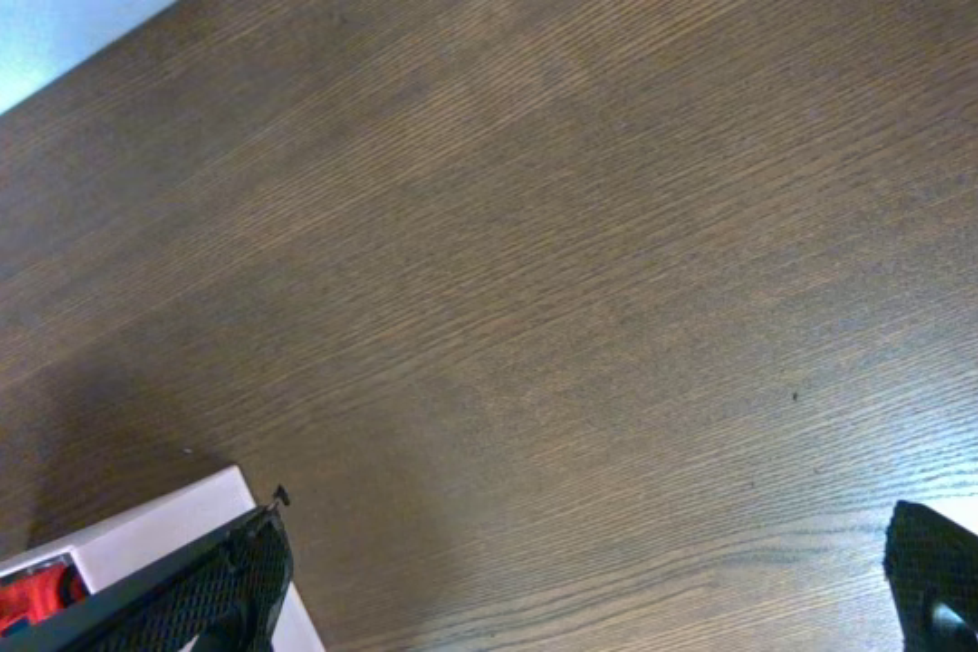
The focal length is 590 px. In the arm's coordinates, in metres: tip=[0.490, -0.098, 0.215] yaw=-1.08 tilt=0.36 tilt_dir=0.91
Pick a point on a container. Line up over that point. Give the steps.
Container: pixel (180, 522)
Spot straight below the gripper: (638, 347)
Offset right in the picture ≈ -0.239 m
Offset up in the picture ≈ -0.093 m
Picture right, in the arm's axes = (cos(yaw), sin(yaw)) = (cos(-1.08), sin(-1.08)) = (0.471, -0.882)
Picture up, in the arm's axes = (-sin(yaw), cos(yaw)) = (0.882, 0.471)
Move = offset right × picture right + offset up × picture up = -0.239 × (0.471, -0.882) + (-0.093) × (0.882, 0.471) = (-0.195, 0.167) m
Goal = tip + move = (0.490, -0.098) + (-0.195, 0.167) = (0.295, 0.069) m
Distance to move = √((-0.195)² + 0.167²) = 0.257 m
Lined up before moving (within 0.02 m)? 0.257 ≥ 0.02, so no
